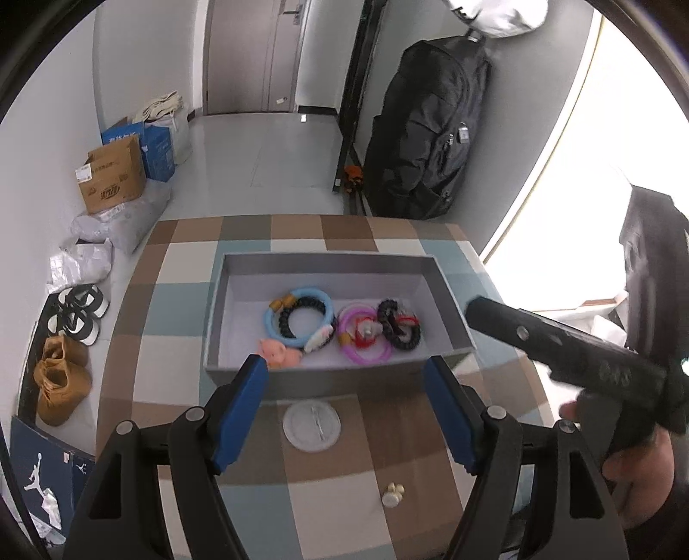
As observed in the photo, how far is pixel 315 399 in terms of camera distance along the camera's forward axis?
7.55 inches

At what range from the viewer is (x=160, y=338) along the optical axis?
196 millimetres

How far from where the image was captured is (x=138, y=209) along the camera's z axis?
73.5cm

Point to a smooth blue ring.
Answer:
[327,308]

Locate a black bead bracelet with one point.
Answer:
[398,330]

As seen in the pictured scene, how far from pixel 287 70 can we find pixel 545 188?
2275mm

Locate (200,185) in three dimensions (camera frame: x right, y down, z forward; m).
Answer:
(-0.676, -0.513, 1.053)

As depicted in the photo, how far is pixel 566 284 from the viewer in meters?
0.64

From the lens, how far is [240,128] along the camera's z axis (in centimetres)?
158.1

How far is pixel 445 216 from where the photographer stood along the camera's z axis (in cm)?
57.8

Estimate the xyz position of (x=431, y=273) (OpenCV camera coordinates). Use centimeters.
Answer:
(8.0, -1.9, 23.2)

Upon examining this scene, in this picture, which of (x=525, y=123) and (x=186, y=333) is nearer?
(x=186, y=333)

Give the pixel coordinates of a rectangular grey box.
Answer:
[224, 310]

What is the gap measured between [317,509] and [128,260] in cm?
99.8

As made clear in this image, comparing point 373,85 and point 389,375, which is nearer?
point 389,375

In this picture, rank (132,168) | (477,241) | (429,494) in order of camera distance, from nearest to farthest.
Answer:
(429,494), (477,241), (132,168)

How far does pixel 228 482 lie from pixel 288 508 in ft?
0.15

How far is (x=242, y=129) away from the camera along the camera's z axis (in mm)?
1564

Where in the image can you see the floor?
[107, 316]

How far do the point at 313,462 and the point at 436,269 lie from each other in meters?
0.19

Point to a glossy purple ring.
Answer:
(370, 356)

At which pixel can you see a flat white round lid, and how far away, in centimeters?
(311, 425), 17.9 centimeters

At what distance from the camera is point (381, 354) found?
0.746 feet
